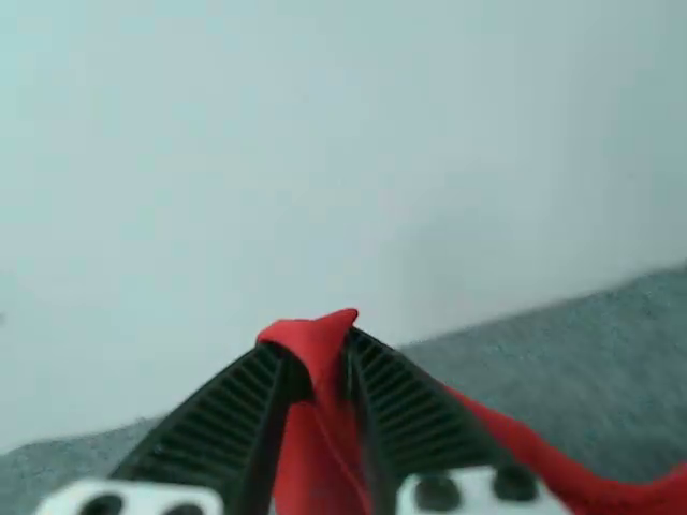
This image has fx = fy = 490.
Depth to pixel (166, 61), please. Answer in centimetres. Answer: About 39.1 centimetres from the camera.
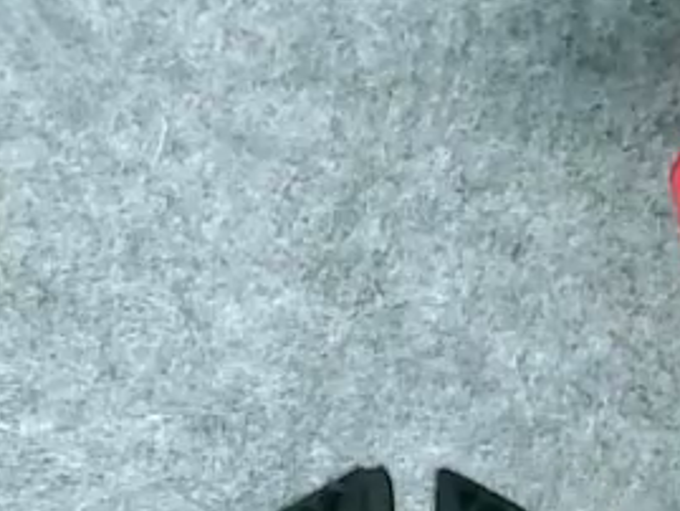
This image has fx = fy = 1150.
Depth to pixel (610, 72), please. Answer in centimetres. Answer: About 13.9 centimetres from the camera.
